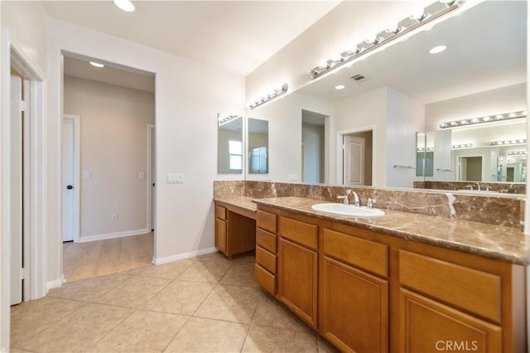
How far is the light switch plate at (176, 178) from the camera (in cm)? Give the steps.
Edge pixels: (166, 178), (183, 178)
Actual span: about 22.9 cm
Span in the image = 183 - 166 = 17 px
Focal length: about 220 px
Distance = focal length * actual span / span in the image = 220 * 22.9 / 17 = 296.4 cm
